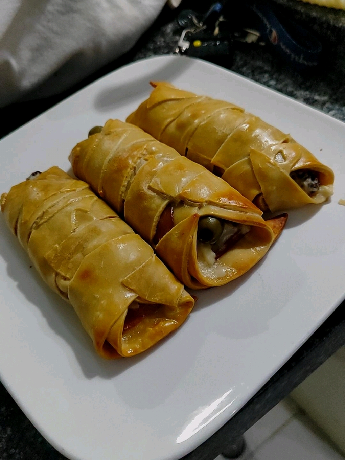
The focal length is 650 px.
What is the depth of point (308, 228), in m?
0.364
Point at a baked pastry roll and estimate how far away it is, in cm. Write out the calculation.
Position in the image: (174, 204)
Opposite edges: (86, 140), (255, 263)
Apparent size = √((255 − 86)² + (263 − 140)²) = 209 px
True size ≈ 11.6 cm
Distance from the camera = focal length × true size / apparent size = 650 × 11.6 / 209 = 36.1 cm
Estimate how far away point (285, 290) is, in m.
0.343
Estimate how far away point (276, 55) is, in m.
0.492
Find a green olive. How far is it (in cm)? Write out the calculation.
Position in the image: (209, 229)
Opposite edges: (202, 242), (217, 218)
Apparent size = √((217 − 202)² + (242 − 218)²) = 28 px
True size ≈ 1.5 cm
Distance from the camera = focal length × true size / apparent size = 650 × 1.5 / 28 = 34.8 cm
